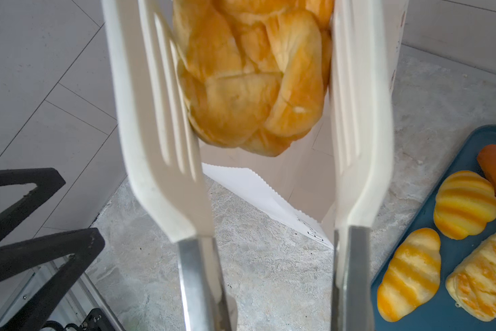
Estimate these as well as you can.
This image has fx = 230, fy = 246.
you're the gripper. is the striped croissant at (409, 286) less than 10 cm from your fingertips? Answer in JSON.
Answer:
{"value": false}
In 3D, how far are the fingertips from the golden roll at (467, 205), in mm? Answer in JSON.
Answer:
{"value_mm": 322}
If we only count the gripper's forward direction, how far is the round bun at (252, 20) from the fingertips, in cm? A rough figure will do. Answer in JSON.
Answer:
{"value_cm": 4}
